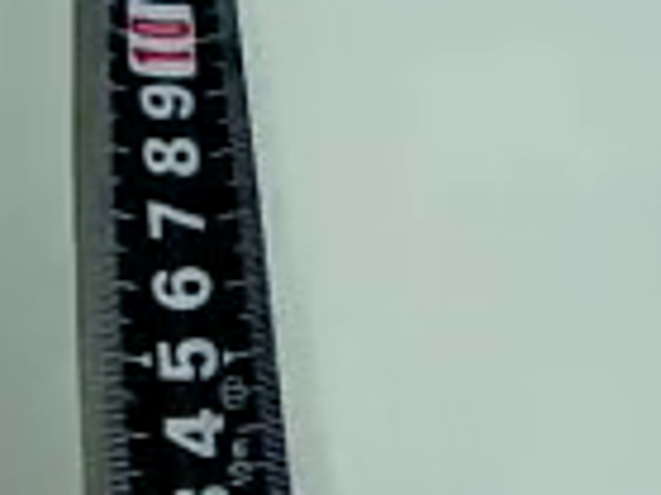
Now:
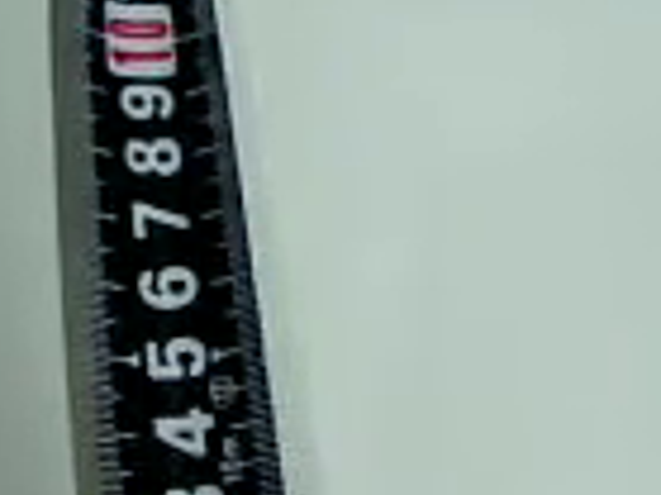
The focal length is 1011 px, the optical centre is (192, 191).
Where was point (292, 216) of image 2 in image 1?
[290, 145]
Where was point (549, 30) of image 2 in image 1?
out of view
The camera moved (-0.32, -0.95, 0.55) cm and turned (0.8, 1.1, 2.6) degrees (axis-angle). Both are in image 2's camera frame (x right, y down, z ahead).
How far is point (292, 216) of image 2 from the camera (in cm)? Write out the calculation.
Same point in image 1: (290, 145)
Lens distortion: small
With the camera's turn undone = (290, 145) rotated by (-0.8, -1.1, -2.6) degrees = (269, 155)
Shift in y = 155 - 216 = -61 px
Pixels from centre = 155 - 191 = -36 px
Depth = (focal length * move down - pixels from centre * move ahead) / shift = (1011 * (-0.95) - (-36) * 0.55) / (-61) = (-960.45 - (-19.8)) / (-61) = -940.65 / (-61) = 15.4 cm
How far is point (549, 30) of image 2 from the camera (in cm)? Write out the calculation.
Same point in image 1: out of view, so can't triangulate
Depth ≈ 16.3 cm
